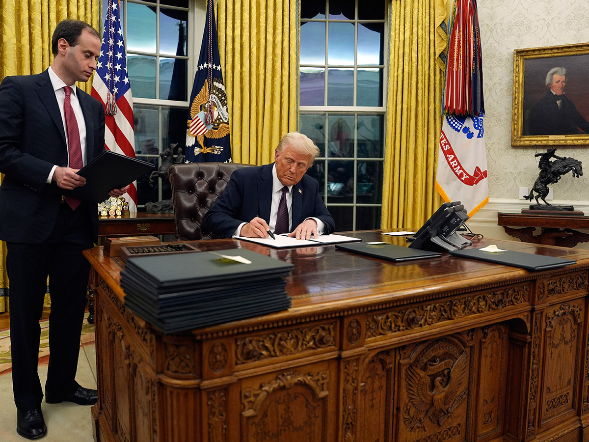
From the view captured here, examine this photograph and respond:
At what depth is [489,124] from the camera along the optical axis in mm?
4828

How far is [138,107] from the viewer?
4.45m

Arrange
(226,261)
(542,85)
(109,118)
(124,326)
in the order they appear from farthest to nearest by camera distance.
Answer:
(542,85) > (109,118) > (124,326) > (226,261)

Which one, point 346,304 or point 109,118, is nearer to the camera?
point 346,304

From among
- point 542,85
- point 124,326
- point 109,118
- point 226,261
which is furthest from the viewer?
point 542,85

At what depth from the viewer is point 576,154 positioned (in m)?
4.54

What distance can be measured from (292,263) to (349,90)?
148 inches

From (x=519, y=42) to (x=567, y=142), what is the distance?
3.72 ft

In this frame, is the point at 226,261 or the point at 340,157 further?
the point at 340,157

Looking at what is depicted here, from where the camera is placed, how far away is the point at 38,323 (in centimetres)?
209

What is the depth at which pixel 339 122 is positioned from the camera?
5.02 metres

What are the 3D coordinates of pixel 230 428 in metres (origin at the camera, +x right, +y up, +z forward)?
(-0.16, -0.51, 1.12)

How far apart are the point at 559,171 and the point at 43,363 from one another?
14.9 ft

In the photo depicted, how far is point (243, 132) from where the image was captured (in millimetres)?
4441

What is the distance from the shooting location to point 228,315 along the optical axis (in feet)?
3.37

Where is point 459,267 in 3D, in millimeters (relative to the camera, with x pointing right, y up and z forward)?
(593, -168, 1633)

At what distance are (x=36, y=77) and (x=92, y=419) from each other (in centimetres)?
153

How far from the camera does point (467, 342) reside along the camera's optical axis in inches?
63.4

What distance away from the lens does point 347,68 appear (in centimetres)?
499

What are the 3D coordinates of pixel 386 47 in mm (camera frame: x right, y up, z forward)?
(1003, 1885, 4957)

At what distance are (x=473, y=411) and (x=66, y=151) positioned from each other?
2.00m

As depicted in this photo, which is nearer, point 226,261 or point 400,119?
point 226,261

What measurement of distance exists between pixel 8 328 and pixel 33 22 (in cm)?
244
